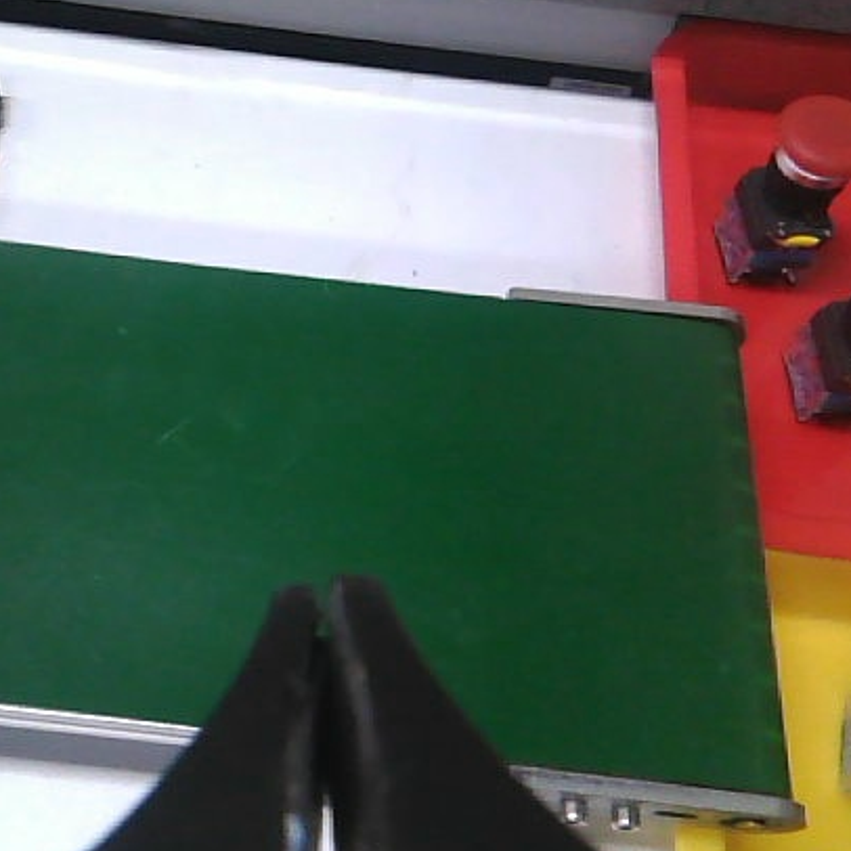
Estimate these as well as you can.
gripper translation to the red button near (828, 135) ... 0.18 m to the right / 0.02 m up / 0.28 m forward
